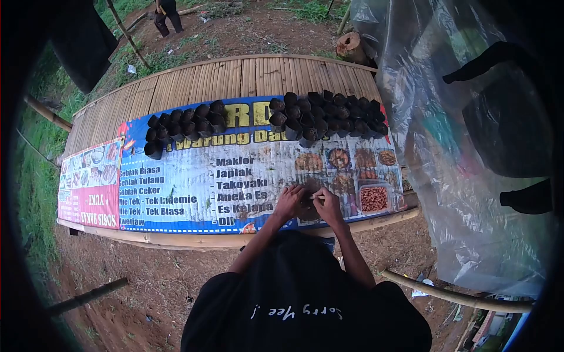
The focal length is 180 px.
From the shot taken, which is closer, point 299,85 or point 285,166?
point 285,166

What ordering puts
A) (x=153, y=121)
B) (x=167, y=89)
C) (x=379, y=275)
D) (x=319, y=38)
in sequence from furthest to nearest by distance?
(x=319, y=38) > (x=379, y=275) > (x=167, y=89) > (x=153, y=121)

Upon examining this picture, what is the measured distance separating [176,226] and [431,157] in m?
1.39

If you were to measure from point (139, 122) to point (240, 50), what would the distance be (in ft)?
6.18

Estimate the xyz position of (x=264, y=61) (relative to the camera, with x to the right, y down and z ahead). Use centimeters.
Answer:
(-12.5, -59.0, 77.7)

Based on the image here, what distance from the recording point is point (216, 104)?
0.63 metres

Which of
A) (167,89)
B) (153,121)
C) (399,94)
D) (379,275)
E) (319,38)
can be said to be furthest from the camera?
(319,38)

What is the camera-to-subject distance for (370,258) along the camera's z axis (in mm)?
1481

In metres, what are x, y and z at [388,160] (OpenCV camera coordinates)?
(0.472, -0.078, 0.764)

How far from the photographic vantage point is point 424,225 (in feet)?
5.28

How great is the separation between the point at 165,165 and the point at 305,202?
0.60 meters

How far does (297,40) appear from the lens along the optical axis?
214.6 cm

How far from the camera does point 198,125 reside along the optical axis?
61.9cm

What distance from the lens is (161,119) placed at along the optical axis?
598 mm

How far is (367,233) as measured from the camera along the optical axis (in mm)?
1501

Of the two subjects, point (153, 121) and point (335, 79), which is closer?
point (153, 121)

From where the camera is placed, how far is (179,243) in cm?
58.6

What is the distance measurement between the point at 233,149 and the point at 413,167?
109.0cm

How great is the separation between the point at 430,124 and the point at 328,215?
894 mm

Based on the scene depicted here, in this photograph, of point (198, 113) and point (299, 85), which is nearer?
point (198, 113)

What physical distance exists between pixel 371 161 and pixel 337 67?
0.55 m

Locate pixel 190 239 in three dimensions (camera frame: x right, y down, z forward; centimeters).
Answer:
(-38.3, 24.4, 59.5)

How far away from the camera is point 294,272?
32.2cm
